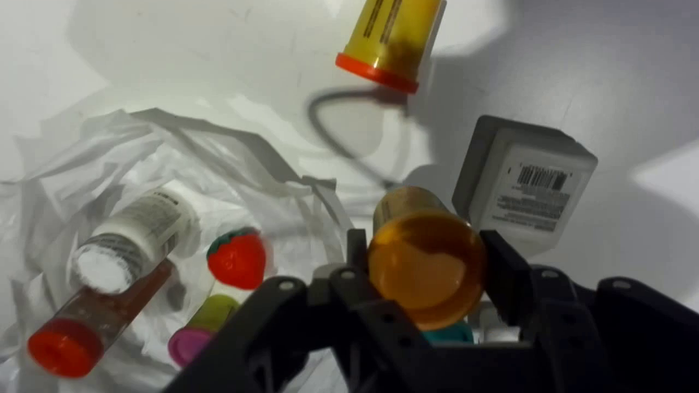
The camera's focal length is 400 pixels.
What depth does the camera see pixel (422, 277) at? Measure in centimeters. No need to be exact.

Approximately 16 centimeters.

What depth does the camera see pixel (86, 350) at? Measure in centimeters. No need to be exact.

Approximately 27 centimeters.

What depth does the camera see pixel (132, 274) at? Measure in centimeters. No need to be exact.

Approximately 27 centimeters.

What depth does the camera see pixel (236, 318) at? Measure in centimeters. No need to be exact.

Approximately 10 centimeters.

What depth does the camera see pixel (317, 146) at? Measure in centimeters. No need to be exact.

Approximately 29 centimeters.

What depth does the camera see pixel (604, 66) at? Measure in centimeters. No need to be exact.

Approximately 24 centimeters.

